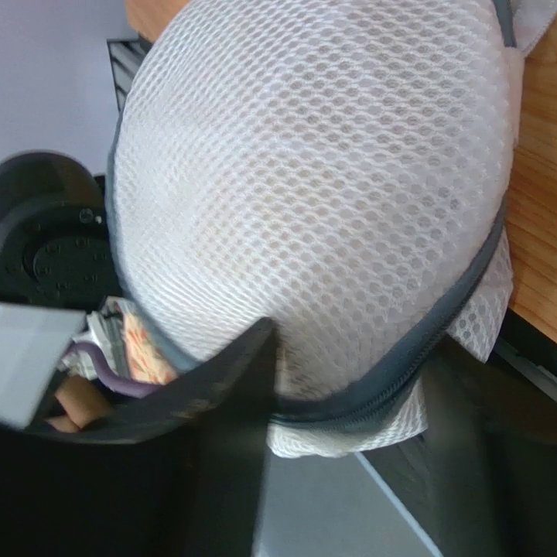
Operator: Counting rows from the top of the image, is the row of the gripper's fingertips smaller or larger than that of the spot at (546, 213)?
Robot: Larger.
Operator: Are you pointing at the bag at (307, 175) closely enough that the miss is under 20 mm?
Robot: No.
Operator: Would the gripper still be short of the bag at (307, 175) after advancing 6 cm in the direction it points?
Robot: No.
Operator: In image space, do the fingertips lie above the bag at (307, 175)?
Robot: No.
